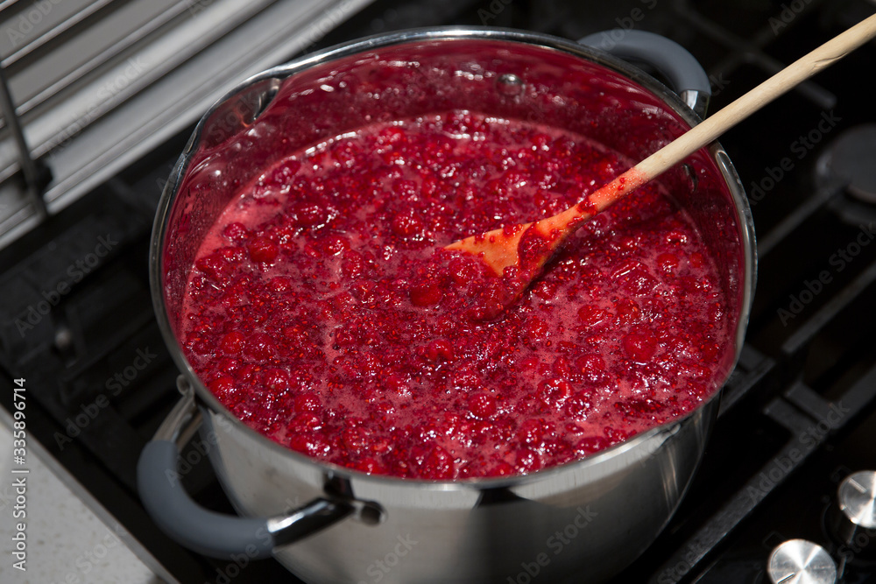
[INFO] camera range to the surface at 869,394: 0.698 metres
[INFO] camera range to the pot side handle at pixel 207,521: 0.563 metres
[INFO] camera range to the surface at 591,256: 0.706 metres
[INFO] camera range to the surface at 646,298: 0.687 metres
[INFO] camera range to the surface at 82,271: 0.754 metres
